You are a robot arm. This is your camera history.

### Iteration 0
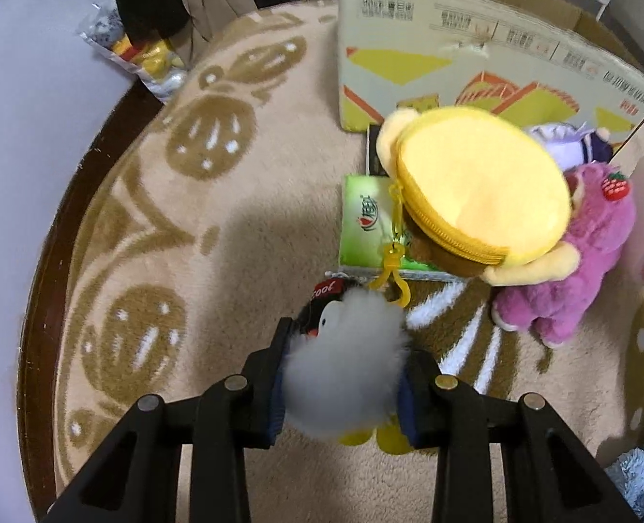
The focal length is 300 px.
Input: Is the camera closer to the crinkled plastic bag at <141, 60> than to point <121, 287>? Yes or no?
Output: No.
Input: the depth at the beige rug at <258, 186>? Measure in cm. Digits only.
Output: 20.2
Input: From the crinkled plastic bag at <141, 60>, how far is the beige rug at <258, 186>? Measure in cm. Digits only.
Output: 86.9

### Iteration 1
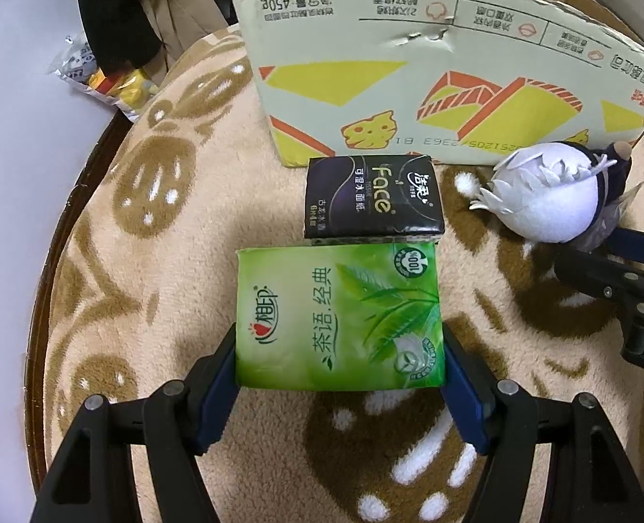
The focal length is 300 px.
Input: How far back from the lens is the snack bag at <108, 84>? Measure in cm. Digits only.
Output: 58.5
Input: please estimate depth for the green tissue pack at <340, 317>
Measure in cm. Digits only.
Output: 9.6
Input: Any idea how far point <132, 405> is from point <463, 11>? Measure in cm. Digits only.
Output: 17.2

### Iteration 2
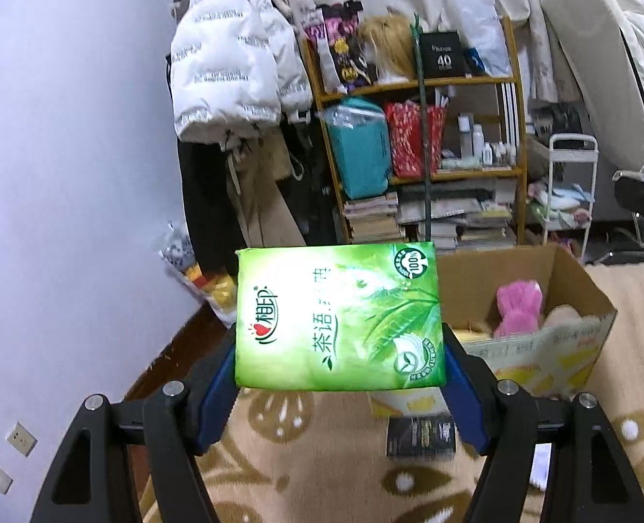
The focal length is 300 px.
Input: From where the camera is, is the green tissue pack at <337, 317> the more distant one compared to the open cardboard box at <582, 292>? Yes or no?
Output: No.
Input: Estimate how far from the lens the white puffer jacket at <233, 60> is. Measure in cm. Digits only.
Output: 58.4
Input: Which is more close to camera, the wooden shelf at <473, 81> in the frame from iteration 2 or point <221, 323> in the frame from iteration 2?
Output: wooden shelf at <473, 81> in the frame from iteration 2
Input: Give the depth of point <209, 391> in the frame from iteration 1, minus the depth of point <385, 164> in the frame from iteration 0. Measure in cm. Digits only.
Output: -5.2
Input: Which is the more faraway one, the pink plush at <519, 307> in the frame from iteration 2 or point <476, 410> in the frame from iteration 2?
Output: pink plush at <519, 307> in the frame from iteration 2
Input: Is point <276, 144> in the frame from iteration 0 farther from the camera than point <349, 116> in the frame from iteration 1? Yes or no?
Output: Yes.
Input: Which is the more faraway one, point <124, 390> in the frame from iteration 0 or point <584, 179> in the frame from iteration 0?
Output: point <124, 390> in the frame from iteration 0
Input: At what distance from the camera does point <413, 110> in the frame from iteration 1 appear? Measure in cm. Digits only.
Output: 12.2
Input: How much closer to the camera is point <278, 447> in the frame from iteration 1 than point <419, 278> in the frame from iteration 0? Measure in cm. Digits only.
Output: 3.3
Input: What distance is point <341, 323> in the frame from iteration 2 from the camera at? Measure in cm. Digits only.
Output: 9.6
